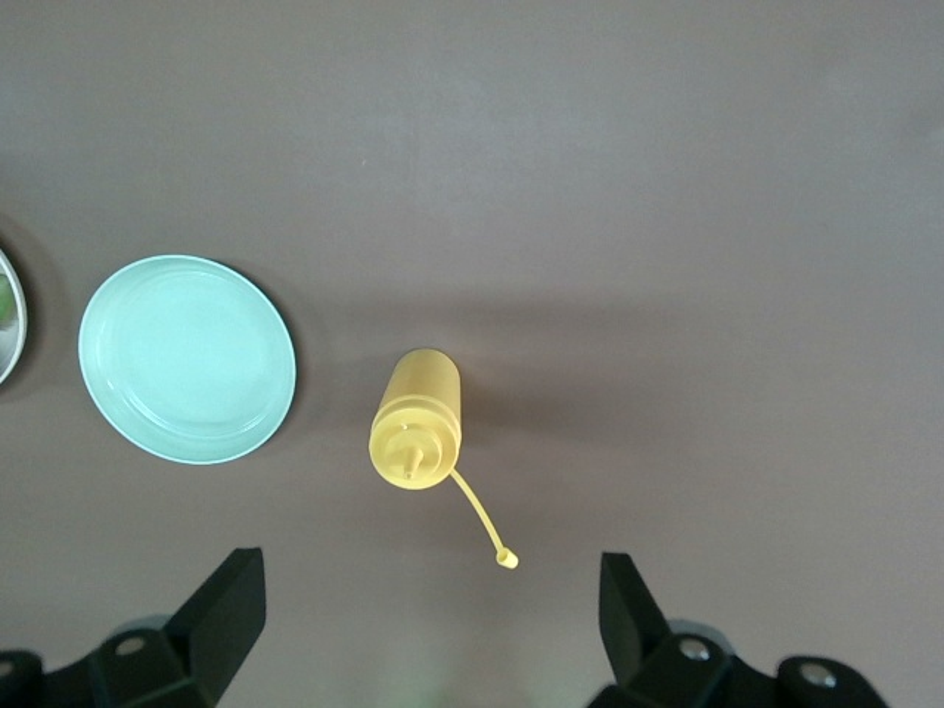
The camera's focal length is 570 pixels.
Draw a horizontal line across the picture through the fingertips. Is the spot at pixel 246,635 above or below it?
below
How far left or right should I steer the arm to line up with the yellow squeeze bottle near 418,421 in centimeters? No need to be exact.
3 left
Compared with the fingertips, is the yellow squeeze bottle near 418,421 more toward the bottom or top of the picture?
top
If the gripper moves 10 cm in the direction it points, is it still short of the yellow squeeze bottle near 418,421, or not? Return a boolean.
true
